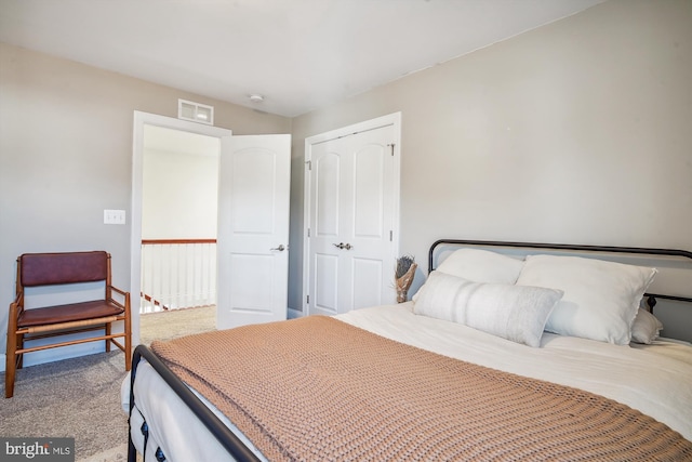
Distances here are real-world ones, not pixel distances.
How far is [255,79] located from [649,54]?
2.77m

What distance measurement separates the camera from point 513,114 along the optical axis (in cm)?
231

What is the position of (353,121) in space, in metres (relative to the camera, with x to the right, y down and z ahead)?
(0.07, -1.10, 3.45)

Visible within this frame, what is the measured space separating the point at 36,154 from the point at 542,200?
368 centimetres

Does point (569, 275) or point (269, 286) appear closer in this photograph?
point (569, 275)

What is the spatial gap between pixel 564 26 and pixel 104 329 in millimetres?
4109

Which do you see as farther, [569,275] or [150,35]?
[150,35]

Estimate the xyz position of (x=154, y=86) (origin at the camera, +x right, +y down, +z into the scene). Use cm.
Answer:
(-178, -134, 319)

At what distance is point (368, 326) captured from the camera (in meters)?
1.69

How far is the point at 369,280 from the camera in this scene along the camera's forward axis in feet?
10.6

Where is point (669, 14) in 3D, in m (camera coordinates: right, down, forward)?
(1.65, -1.10, 1.75)

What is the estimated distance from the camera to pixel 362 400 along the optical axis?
0.86 metres

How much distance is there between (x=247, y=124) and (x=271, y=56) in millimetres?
1309

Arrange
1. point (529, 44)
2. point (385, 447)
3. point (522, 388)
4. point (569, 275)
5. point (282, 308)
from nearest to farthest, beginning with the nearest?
1. point (385, 447)
2. point (522, 388)
3. point (569, 275)
4. point (529, 44)
5. point (282, 308)

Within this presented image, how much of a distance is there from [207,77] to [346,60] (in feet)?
4.20

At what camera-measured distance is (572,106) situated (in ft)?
6.72

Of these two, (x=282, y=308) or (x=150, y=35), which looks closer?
(x=150, y=35)

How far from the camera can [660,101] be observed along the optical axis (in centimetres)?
177

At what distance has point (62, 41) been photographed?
2.51 metres

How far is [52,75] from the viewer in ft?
8.93

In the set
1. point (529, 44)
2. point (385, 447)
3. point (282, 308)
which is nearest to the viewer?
point (385, 447)

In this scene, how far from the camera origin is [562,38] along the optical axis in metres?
2.10

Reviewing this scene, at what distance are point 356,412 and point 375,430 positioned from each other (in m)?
0.08
